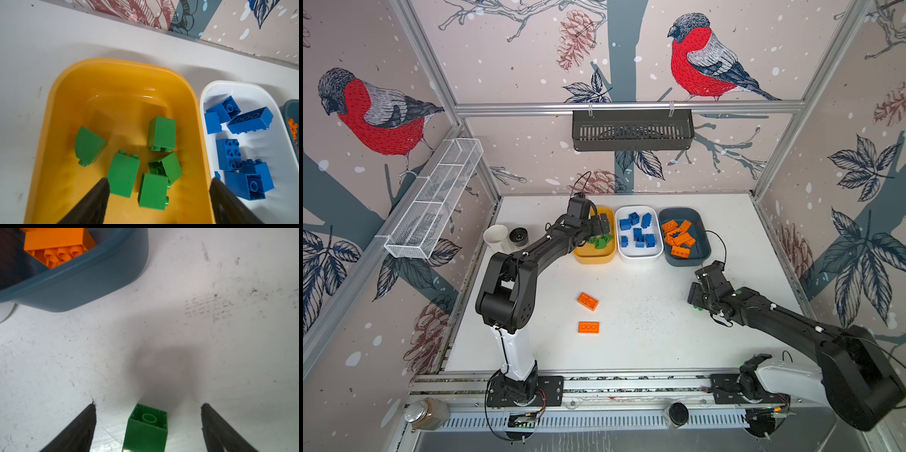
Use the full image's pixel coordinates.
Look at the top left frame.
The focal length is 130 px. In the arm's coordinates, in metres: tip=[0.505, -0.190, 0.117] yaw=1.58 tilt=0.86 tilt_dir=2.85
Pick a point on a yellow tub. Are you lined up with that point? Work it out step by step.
Yellow tub: at (95, 77)
Spot straight below the gripper: (139, 174)
Error right in the picture: about -0.062 m
Error up in the picture: about 0.106 m
Picture right, in the arm's axes = (cos(yaw), sin(yaw)) = (cos(1.58), sin(1.58)) = (-0.009, 1.000)
Picture up, in the arm's axes = (-sin(yaw), cos(yaw)) = (-1.000, -0.009)
Move = error right * picture right + error up * picture up = -0.062 * (-0.009, 1.000) + 0.106 * (-1.000, -0.009) = (-0.105, -0.063) m
Goal = tip + move = (0.505, -0.190) + (-0.105, -0.063) = (0.400, -0.253) m
Distance to move = sqrt((-0.105)^2 + (-0.063)^2) = 0.122 m
Lined up (within 0.02 m)? 0.122 >= 0.02, so no
